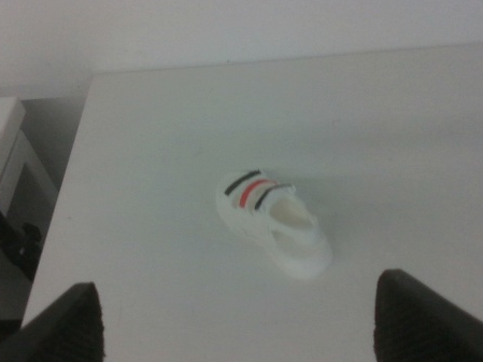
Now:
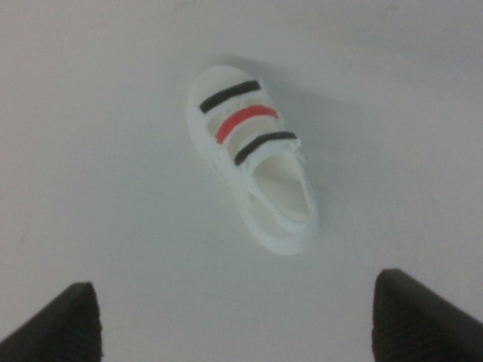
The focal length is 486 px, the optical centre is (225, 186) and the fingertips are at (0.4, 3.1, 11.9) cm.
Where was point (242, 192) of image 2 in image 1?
[267, 234]
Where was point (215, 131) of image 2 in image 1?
[238, 203]
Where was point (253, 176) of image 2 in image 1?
[270, 215]
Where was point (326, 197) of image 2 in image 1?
[333, 237]
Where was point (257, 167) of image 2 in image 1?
[271, 208]
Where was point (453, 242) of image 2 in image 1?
[438, 242]
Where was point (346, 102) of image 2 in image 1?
[327, 177]
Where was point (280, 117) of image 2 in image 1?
[278, 182]
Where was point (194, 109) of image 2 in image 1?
[220, 197]
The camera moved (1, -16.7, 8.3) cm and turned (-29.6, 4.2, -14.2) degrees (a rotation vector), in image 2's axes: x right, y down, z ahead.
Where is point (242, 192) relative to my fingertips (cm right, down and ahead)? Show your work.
Match in image 1: (267, 234)
Lens distortion: small
Without the rotation = (267, 234) rotated by (29.6, -4.2, 14.2) degrees = (252, -22)
Parallax in y = -22 - 192 = -214 px
Pixels from centre = -22 - 186 = -208 px
Depth = (focal length · move down - pixels from centre · move ahead) / parallax = (486 · (-16.7) - (-208) · 8.3) / (-214) = (-8116.2 - (-1726.4)) / (-214) = -6389.8 / (-214) = 29.9 cm
Right of the camera = (x - centre x) · depth / focal length = (242 - 225) · 29.9 / 486 = 1.0 cm
Down from the camera = (y - centre y) · depth / focal length = (192 - 186) · 29.9 / 486 = 0.4 cm
From the fingertips = (right, down, depth) - fingertips = (1.0, 0.4, 29.9) - (0.4, 3.1, 11.9) = (0.6, -2.7, 18.0) cm
Between the fingers? no
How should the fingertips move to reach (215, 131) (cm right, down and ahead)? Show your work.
Match in image 1: (238, 203)
Lens distortion: small
Without the rotation = (238, 203) rotated by (29.6, -4.2, 14.2) degrees = (230, -67)
Parallax in y = -67 - 131 = -198 px
Pixels from centre = -67 - 186 = -253 px
Depth = (focal length · move down - pixels from centre · move ahead) / parallax = (486 · (-16.7) - (-253) · 8.3) / (-198) = (-8116.2 - (-2099.9)) / (-198) = -6016.3 / (-198) = 30.4 cm
Right of the camera = (x - centre x) · depth / focal length = (215 - 225) · 30.4 / 486 = -0.6 cm
Down from the camera = (y - centre y) · depth / focal length = (131 - 186) · 30.4 / 486 = -3.4 cm
From the fingertips = (right, down, depth) - fingertips = (-0.6, -3.4, 30.4) - (0.4, 3.1, 11.9) = (-1.0, -6.5, 18.5) cm
Between the fingers? no
